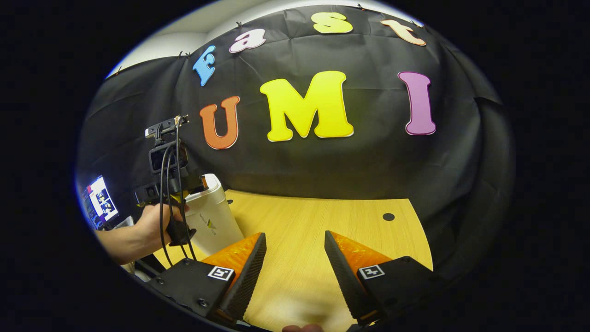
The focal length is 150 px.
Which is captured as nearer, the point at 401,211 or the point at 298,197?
the point at 401,211

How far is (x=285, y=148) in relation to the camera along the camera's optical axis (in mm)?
618

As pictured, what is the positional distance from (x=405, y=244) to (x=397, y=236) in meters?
0.055

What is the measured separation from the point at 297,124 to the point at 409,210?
2.179ft

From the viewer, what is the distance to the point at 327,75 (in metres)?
0.441

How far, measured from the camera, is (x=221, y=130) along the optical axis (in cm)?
67.5

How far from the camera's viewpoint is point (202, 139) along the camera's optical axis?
74.1 cm

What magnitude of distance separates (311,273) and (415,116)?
0.711m

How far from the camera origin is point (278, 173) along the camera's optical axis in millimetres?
690

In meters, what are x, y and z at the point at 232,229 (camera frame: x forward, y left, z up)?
(0.413, 0.206, -0.219)

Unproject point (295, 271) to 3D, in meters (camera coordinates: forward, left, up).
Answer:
(0.360, 0.000, -0.361)

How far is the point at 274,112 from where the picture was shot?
0.565 meters

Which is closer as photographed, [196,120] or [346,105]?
[346,105]

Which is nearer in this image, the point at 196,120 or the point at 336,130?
the point at 336,130

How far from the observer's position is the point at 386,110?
0.419 meters

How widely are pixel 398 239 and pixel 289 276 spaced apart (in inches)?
16.09

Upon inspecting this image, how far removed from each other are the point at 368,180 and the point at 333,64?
1.879 feet

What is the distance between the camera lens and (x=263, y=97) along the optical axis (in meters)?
0.554

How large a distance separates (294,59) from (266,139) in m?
0.435

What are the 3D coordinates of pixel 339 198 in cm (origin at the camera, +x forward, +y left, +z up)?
(69.3, -21.8, -16.0)

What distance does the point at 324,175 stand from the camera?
629 millimetres

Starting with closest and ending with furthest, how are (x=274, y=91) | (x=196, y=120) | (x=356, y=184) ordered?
1. (x=274, y=91)
2. (x=356, y=184)
3. (x=196, y=120)

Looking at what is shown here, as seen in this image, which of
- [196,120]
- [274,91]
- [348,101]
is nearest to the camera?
[348,101]
